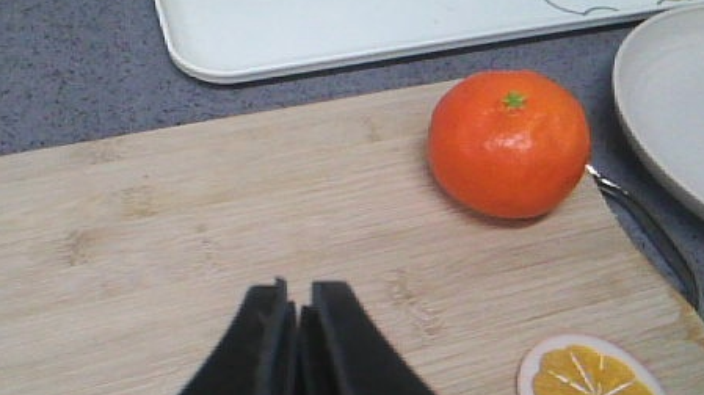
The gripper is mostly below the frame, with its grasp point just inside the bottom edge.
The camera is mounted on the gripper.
> what sideways move puts the gripper in line with the cutting board at (61, 284)?
3.7 inches to the left
> How far ahead of your fingertips is the cutting board at (61, 284), counting only the way the gripper faces?
7.2 inches
